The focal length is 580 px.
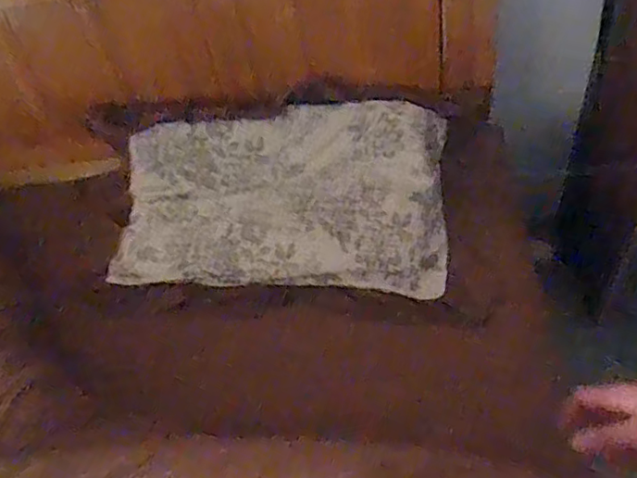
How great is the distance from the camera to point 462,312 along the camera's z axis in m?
1.003

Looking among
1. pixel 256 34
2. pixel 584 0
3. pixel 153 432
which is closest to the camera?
pixel 153 432

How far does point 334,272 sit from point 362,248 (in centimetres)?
6.7

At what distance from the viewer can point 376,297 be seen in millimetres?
1031

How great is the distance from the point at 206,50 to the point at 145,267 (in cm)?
42.8

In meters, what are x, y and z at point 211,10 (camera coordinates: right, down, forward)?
(-0.192, -0.410, 1.042)

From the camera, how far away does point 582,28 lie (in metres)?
0.996

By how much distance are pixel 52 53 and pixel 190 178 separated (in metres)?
0.352

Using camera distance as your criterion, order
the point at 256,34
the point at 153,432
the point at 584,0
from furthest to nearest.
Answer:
the point at 256,34
the point at 584,0
the point at 153,432

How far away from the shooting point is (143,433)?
34.18 inches

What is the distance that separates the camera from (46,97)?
118.1 centimetres

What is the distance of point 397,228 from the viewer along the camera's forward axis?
40.92 inches

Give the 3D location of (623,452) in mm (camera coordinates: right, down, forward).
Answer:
(233, 163, 442)

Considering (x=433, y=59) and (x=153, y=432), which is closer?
(x=153, y=432)

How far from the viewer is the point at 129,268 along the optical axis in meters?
1.127

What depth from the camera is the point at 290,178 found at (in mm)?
1115

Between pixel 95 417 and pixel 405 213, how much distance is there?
0.606m

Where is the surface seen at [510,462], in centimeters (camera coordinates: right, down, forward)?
(28.5, 33.1, 86.0)

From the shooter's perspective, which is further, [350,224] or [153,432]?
[350,224]

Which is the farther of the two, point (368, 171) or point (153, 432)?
point (368, 171)

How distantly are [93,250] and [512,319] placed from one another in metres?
0.813

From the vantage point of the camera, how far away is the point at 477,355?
0.967 metres

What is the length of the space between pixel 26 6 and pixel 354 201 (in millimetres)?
694
